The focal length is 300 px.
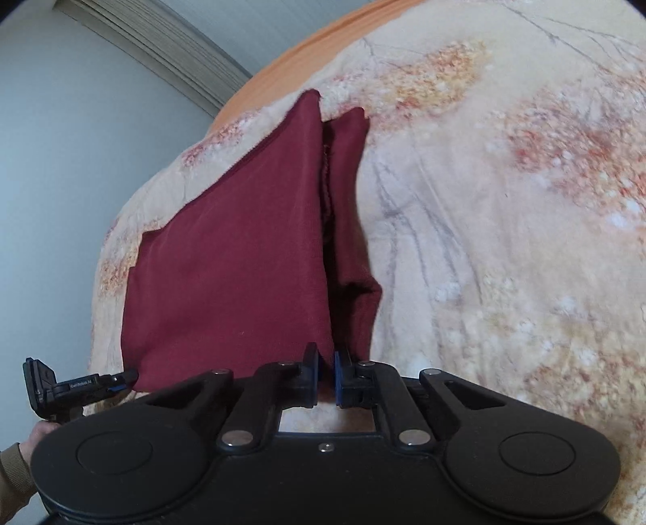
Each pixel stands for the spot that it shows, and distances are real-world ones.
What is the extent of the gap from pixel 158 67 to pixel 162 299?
2.590 metres

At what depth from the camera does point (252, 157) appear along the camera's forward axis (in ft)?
1.011

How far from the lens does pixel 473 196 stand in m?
0.159

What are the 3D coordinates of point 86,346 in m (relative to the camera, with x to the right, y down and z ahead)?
(-1.225, 0.346, 1.151)

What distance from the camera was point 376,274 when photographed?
184 millimetres

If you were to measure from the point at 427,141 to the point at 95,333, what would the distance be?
740 mm

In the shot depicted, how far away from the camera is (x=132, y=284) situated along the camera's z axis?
416 millimetres

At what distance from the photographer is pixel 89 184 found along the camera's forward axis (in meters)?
1.318

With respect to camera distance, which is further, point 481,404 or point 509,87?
point 509,87

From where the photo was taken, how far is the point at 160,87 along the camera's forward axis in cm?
184.8

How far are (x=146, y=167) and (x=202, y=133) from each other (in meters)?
0.686

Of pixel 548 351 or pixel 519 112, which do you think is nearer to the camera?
pixel 548 351

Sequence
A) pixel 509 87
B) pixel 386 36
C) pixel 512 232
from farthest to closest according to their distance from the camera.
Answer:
pixel 386 36 → pixel 509 87 → pixel 512 232

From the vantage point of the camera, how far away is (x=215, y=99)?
2150 millimetres

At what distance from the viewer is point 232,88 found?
2068mm

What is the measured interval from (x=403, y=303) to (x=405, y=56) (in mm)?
295

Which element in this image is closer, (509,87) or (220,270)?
(509,87)

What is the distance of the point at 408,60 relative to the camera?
0.868 ft

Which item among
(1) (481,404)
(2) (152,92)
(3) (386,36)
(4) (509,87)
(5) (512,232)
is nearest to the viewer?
(1) (481,404)

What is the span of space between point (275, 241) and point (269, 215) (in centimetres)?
3.2

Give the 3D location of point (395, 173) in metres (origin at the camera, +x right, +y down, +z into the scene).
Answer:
(0.048, -0.073, 0.197)

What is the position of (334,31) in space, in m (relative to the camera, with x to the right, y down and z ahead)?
(0.026, -0.851, 0.783)

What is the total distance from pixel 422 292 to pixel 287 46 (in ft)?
8.046
